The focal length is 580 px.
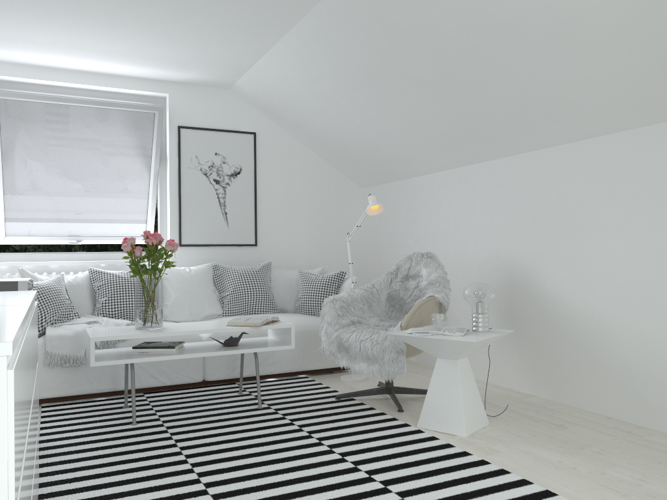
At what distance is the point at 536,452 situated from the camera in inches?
108

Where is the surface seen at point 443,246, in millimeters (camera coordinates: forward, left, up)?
(4724, -898, 29)

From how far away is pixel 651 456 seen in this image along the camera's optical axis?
2682 millimetres

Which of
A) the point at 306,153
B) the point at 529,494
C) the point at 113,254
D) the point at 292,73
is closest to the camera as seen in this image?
the point at 529,494

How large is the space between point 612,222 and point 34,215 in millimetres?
4517

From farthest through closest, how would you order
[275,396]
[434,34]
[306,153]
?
[306,153], [275,396], [434,34]

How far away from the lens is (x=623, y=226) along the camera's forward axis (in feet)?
10.6

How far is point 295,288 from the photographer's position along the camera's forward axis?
16.4 ft

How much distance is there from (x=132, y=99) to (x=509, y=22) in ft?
11.3

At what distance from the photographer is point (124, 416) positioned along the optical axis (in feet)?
11.3

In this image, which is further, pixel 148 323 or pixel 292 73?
pixel 292 73

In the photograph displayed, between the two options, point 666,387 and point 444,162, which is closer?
point 666,387

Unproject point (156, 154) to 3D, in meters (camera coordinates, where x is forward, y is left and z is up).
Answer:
(5.12, 1.57, 0.85)

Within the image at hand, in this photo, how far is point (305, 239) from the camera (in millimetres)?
5657

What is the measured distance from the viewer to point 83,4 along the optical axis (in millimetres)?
3500

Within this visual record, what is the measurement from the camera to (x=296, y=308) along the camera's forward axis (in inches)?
191

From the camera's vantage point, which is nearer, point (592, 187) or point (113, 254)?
point (592, 187)

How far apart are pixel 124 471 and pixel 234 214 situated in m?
3.07

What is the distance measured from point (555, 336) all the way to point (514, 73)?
1645 mm

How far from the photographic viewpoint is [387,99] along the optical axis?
13.6 feet

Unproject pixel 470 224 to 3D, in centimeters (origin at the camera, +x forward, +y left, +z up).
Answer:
(441, -105, 19)

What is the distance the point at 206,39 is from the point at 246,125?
53.4 inches

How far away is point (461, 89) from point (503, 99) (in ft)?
0.88
